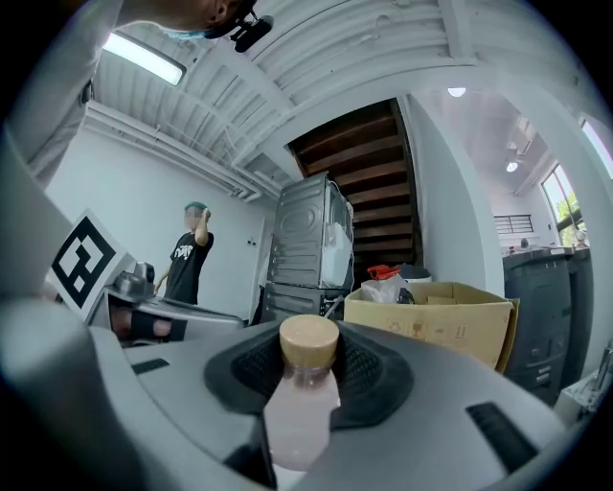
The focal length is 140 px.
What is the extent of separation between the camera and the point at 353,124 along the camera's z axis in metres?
1.208

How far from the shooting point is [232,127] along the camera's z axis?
4.406 feet

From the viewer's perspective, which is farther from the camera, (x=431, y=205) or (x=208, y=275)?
(x=208, y=275)

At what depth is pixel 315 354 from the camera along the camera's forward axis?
0.069 meters

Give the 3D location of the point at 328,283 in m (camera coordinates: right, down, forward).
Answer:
(0.116, 0.221, 0.877)

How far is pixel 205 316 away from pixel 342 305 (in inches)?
38.95

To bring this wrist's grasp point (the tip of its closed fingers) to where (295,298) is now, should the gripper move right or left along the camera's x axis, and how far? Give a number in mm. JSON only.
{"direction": "left", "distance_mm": 82}

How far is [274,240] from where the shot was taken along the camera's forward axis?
3.728 feet

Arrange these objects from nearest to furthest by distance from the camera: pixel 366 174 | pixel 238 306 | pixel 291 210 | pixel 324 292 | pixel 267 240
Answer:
pixel 324 292 → pixel 291 210 → pixel 366 174 → pixel 238 306 → pixel 267 240

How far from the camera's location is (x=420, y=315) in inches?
12.07

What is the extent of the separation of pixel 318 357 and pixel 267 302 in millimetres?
1062

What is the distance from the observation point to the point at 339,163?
1.523 m

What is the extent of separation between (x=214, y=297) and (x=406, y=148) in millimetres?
3169

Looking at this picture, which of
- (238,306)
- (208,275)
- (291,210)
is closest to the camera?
(291,210)

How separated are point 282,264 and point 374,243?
1659 millimetres

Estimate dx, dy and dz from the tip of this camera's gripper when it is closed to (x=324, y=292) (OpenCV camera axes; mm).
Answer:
(92, 199, 695)

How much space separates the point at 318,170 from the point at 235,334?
189.5 cm

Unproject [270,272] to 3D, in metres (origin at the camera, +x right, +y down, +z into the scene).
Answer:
(-0.297, 0.192, 1.077)

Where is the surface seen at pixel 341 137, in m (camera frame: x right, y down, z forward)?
(0.347, -1.190, 1.323)

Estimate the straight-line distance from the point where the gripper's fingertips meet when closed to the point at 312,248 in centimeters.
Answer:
81.0

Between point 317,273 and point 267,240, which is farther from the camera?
point 267,240

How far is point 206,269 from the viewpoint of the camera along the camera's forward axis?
1.906 m

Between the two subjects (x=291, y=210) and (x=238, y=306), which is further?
(x=238, y=306)

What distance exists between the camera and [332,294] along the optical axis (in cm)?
88.6

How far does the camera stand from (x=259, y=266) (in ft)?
8.902

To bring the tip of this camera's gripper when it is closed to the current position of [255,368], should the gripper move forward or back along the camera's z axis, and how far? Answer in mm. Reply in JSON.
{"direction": "back", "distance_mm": 48}

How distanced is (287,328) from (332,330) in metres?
0.027
